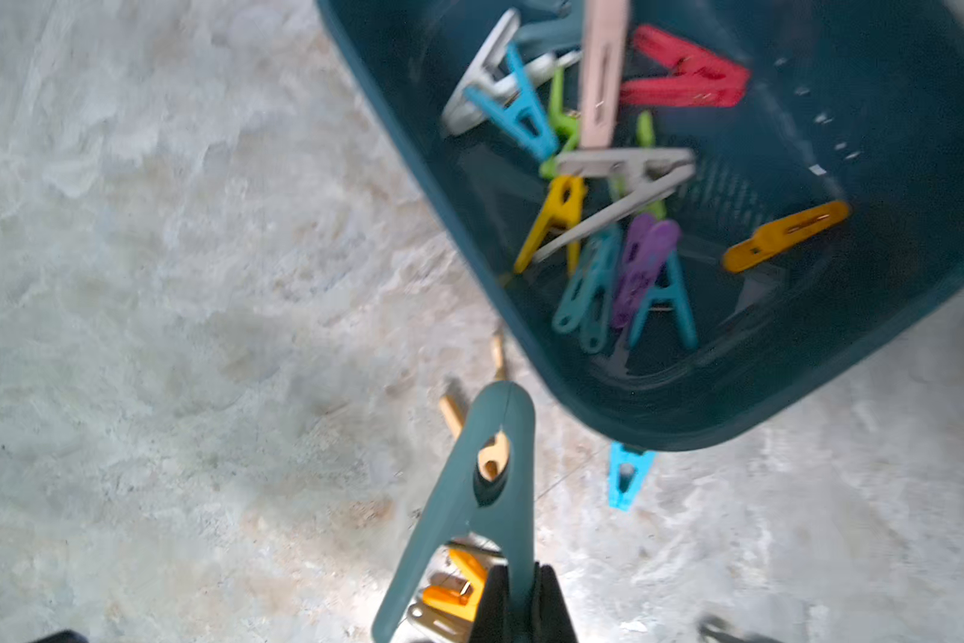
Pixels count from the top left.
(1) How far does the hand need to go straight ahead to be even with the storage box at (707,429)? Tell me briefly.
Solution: About 4 cm, forward only.
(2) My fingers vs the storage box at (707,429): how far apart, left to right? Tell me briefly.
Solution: Maybe 6 cm right.
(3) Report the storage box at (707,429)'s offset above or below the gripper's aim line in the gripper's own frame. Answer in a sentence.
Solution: Move 1 cm up.
